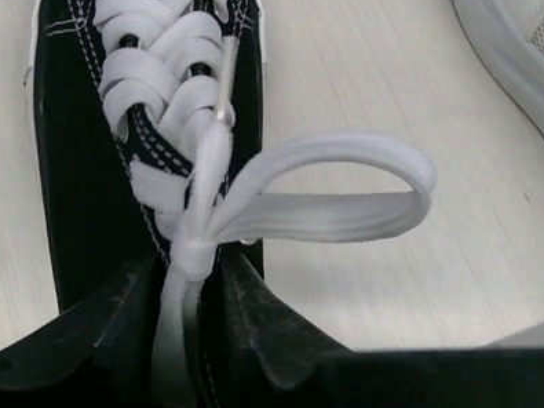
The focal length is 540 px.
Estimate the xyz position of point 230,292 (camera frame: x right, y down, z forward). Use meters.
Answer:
(-0.008, 0.018, 0.107)

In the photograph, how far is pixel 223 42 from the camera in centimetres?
15.7

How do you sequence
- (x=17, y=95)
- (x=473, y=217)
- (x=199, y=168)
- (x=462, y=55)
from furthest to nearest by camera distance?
(x=462, y=55)
(x=473, y=217)
(x=17, y=95)
(x=199, y=168)

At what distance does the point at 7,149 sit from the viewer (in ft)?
0.642

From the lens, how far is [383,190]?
22.5 centimetres

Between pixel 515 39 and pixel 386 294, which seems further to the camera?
pixel 515 39

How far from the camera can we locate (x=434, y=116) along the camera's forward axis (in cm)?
24.0

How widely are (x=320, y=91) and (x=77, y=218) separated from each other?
118mm

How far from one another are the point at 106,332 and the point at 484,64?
0.225 metres

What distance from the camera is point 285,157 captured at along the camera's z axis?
113 mm

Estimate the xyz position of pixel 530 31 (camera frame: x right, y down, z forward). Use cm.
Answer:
(10.3, -6.9, 22.6)

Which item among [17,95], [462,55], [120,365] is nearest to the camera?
[120,365]

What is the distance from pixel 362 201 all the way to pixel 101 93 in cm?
8.5

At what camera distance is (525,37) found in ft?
0.750

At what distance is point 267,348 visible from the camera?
0.081 metres

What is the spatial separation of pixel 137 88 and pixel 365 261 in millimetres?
116

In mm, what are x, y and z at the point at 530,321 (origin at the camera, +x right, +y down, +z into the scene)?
(100, 46, 221)

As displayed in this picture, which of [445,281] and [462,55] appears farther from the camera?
[462,55]

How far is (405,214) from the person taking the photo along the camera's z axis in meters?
0.111

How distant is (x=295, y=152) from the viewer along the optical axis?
0.369ft

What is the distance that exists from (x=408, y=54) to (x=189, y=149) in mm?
151

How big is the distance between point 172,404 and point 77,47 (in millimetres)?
110

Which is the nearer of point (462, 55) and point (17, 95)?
point (17, 95)
